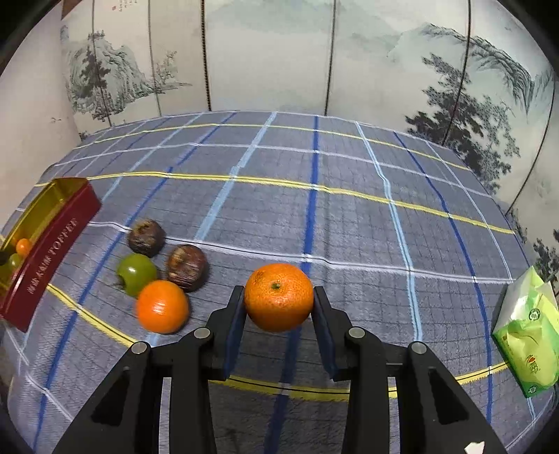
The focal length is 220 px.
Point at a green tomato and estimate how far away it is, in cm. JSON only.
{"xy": [136, 274], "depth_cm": 13.9}
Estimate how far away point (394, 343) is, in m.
0.134
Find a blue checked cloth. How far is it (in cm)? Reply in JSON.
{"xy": [314, 210], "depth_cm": 23.1}
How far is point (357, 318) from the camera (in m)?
0.150
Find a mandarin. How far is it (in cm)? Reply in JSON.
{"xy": [278, 297], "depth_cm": 10.0}
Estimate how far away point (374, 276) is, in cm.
17.5
